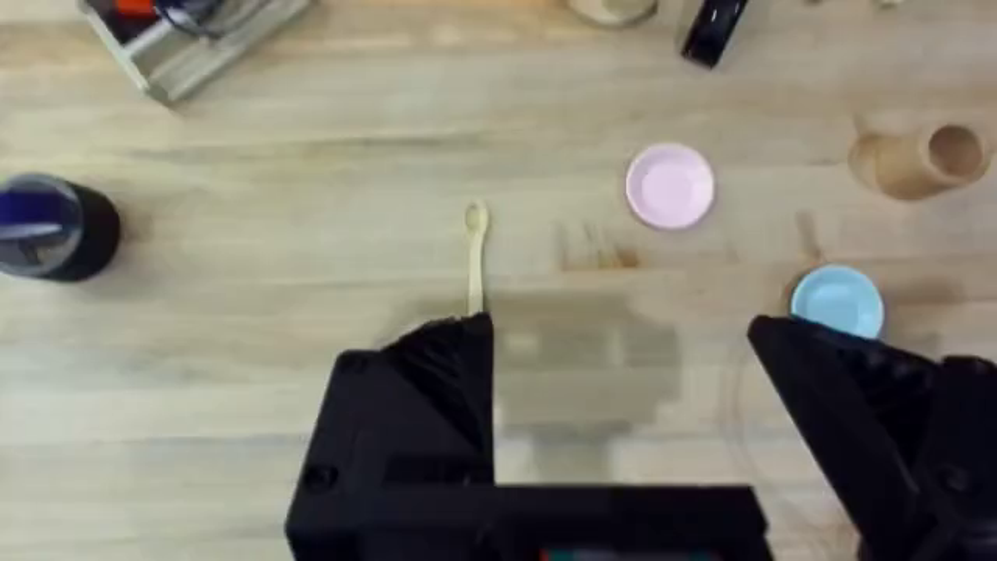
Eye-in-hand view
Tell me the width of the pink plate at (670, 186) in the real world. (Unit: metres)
Approx. 0.080m.
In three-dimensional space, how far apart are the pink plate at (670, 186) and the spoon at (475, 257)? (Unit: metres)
Approx. 0.191m.
